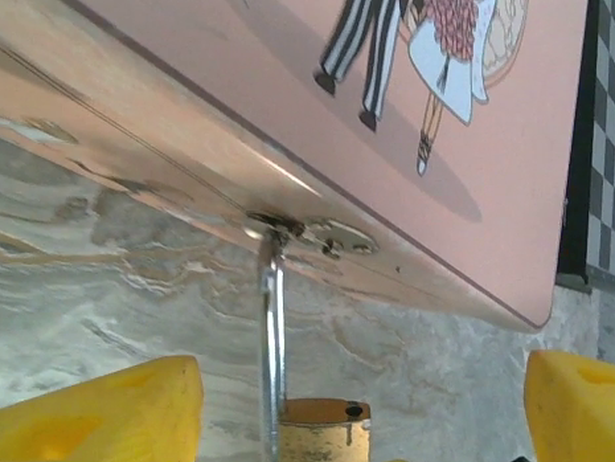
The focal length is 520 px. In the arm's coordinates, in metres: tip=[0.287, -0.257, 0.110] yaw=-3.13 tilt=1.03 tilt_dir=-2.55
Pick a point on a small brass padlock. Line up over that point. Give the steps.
Small brass padlock: pixel (315, 440)
Going straight down, the gripper lands at: (96, 316)
Gap right in the image: about 0.026 m
Gap up in the image: about -0.028 m
Image right, in the arm's axes = (cos(yaw), sin(yaw)) = (cos(-3.13), sin(-3.13)) = (-1.000, -0.012)
Image up, in the arm's axes = (-sin(yaw), cos(yaw)) = (0.012, -1.000)
Move = gap right * image right + gap up * image up = 0.026 * (-1.000, -0.012) + (-0.028) * (0.012, -1.000) = (-0.026, 0.028) m
Target = tip + move = (0.287, -0.257) + (-0.026, 0.028) = (0.261, -0.229) m
Distance to move = sqrt((-0.026)^2 + 0.028^2) = 0.038 m
Already lined up (within 0.02 m)? 0.038 >= 0.02, so no
